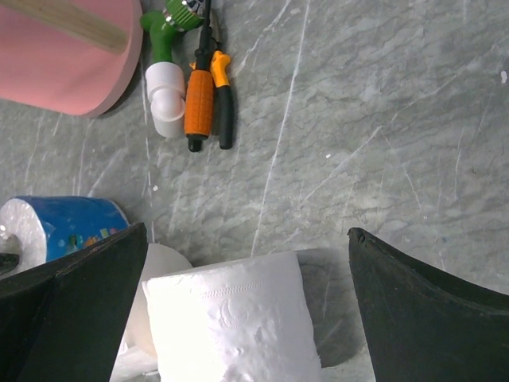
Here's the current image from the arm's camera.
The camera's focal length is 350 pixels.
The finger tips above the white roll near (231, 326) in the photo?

Yes.

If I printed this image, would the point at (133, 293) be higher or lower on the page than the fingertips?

Lower.

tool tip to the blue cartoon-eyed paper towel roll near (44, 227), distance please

25.2 centimetres.

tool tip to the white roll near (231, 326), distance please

8.8 centimetres.

